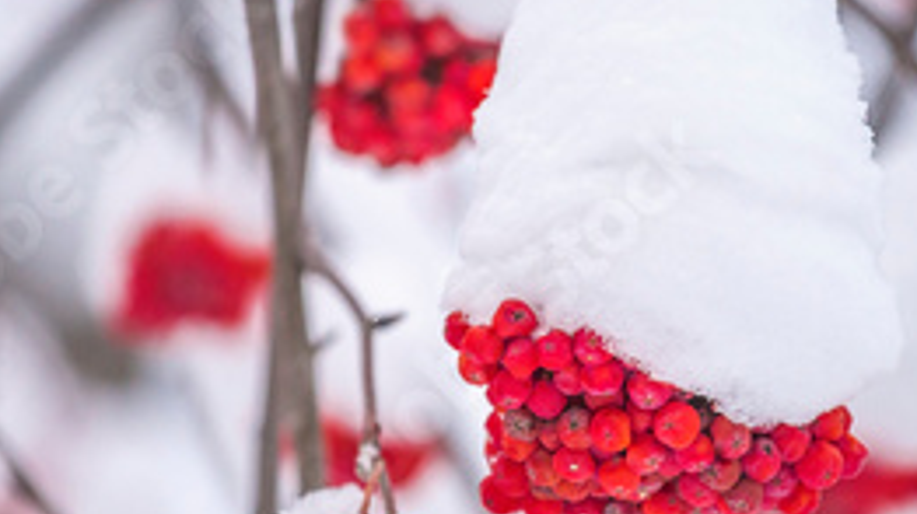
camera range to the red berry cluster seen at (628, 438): 0.396 m
